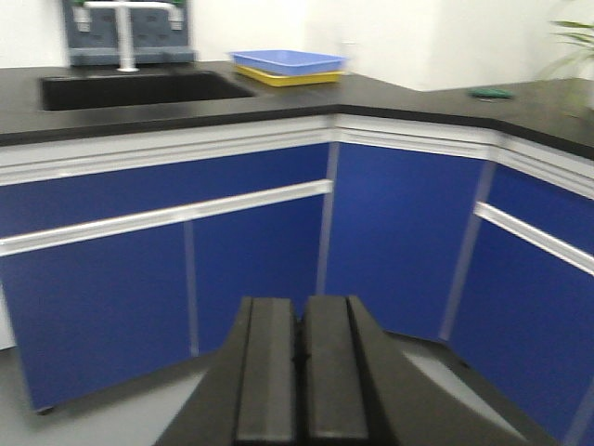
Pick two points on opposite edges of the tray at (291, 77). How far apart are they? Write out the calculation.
True size ≈ 27.7 cm
Edge pixels: (246, 75), (338, 80)
Apparent size = √((338 − 246)² + (80 − 75)²) = 92 px
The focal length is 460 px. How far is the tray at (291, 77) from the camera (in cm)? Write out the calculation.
Depth = focal length × true size / apparent size = 460 × 27.7 / 92 = 138.5 cm
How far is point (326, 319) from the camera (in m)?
0.104
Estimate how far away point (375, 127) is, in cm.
115.4
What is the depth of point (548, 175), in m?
1.023
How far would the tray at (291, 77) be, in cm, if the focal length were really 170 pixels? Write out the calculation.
Depth = focal length × true size / apparent size = 170 × 27.7 / 92 = 51.2 cm
